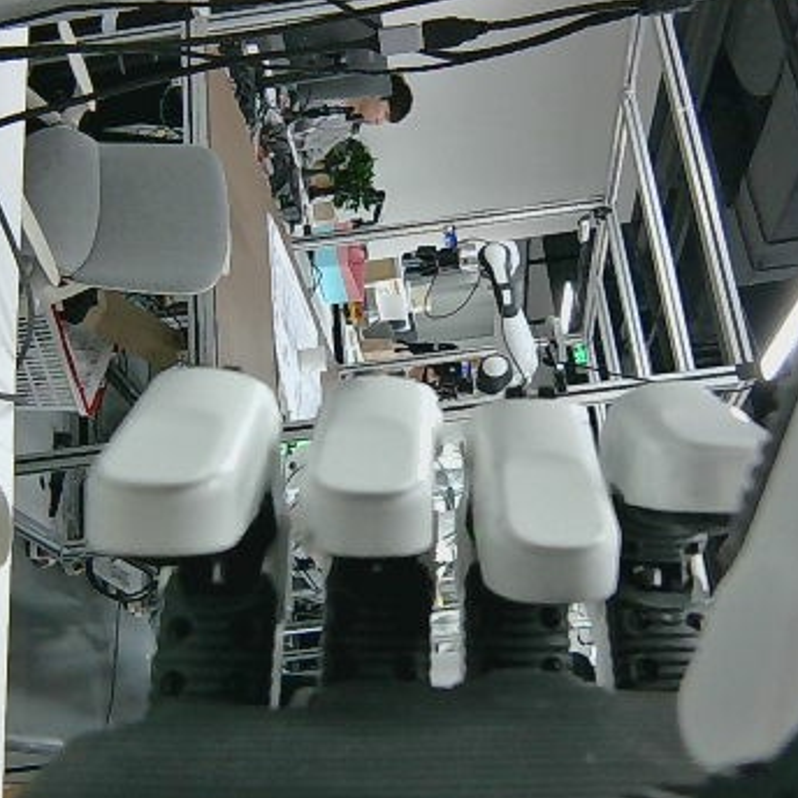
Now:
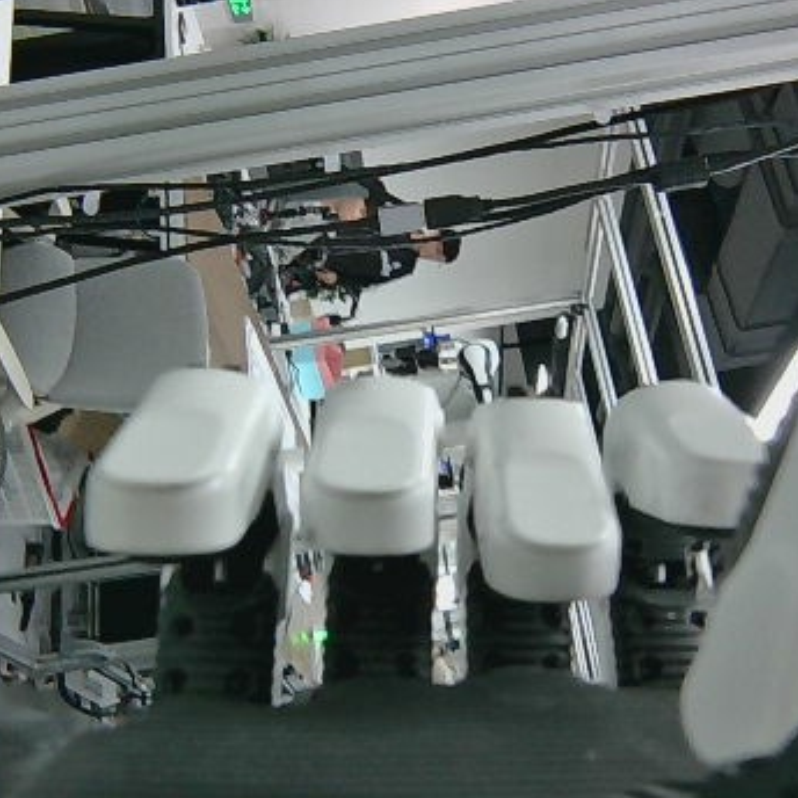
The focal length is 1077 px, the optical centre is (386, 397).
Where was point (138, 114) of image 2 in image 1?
out of view
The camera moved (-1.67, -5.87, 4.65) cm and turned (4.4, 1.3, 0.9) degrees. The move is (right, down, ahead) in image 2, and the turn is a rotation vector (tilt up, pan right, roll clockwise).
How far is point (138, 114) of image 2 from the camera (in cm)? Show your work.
In image 1: out of view, so can't triangulate
Depth ≈ 55.1 cm
